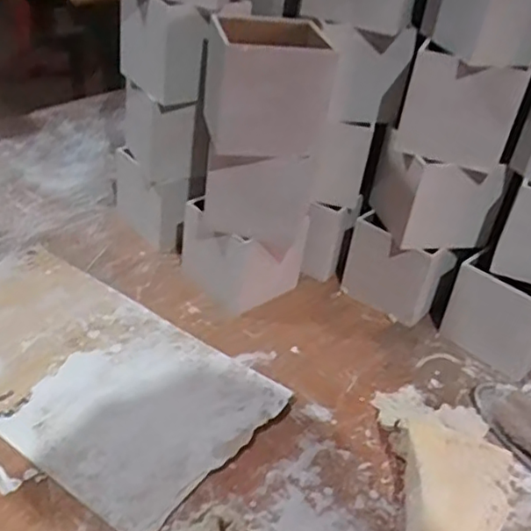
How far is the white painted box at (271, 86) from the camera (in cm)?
65.6
